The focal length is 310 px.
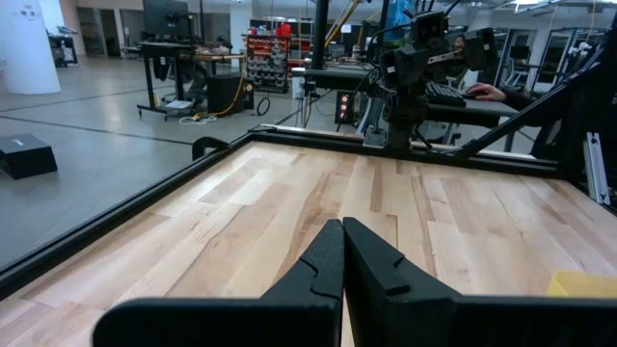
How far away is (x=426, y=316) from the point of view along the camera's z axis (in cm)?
4.3

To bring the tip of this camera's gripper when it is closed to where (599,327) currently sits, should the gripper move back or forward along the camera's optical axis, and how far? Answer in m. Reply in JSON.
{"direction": "back", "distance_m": 0.074}

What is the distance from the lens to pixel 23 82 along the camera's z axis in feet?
14.77

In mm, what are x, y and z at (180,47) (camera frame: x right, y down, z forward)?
(-1736, -1711, 4120)

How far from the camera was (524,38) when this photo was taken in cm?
410.7

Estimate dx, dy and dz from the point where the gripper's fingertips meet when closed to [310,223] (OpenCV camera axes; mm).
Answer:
(-11, 48, 342)

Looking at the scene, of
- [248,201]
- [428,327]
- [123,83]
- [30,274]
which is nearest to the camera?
[428,327]

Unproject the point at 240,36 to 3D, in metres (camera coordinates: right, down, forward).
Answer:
(-1.143, -2.262, 5.007)

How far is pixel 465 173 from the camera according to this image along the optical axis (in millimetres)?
674

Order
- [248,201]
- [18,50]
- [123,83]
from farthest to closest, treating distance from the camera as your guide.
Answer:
[123,83]
[18,50]
[248,201]

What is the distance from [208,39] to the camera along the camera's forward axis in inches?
197.92

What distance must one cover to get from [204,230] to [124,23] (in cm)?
643.3

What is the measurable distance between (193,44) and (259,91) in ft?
4.19

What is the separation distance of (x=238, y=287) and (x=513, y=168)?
2.159 feet

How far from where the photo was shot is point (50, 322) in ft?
0.89

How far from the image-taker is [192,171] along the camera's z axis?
0.57 meters

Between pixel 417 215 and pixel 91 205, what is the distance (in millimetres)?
2474

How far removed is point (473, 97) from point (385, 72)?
37.39 inches

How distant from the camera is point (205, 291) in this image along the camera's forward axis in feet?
1.03

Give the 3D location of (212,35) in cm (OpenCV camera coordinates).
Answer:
(-160.5, -229.4, 503.7)

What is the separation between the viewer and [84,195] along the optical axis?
237.0 centimetres

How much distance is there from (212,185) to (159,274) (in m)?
0.23

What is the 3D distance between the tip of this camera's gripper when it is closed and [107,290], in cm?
30.7

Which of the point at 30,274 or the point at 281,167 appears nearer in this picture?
the point at 30,274

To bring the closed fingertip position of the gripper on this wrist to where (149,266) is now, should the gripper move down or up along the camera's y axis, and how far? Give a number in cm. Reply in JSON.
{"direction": "down", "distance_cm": 8.1}

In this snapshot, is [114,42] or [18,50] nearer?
[18,50]
